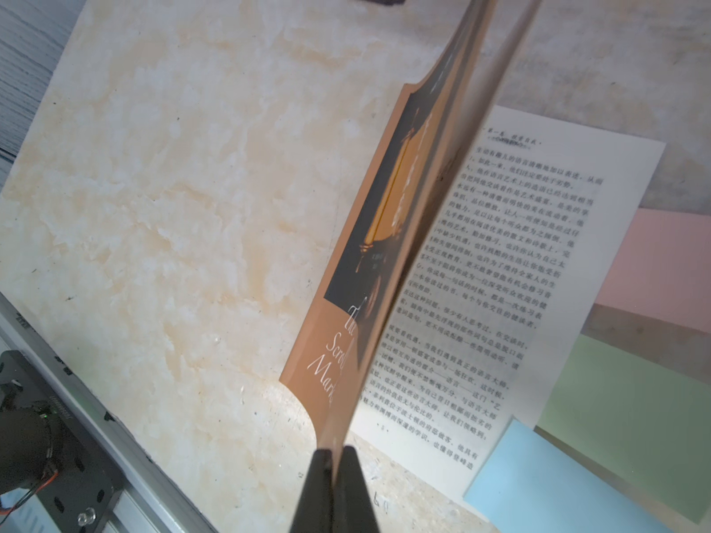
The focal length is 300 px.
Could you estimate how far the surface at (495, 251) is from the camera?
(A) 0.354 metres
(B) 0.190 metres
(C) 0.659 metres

(B)

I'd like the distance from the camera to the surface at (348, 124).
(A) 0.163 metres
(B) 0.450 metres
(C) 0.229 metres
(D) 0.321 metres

(C)

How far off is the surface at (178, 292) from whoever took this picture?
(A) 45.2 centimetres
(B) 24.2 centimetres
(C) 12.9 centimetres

(B)

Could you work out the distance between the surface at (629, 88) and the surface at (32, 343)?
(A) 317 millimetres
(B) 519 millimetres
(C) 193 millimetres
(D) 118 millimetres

(B)

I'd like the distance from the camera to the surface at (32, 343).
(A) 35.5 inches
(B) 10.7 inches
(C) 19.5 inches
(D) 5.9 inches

(B)

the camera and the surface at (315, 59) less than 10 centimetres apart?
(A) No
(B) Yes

(A)

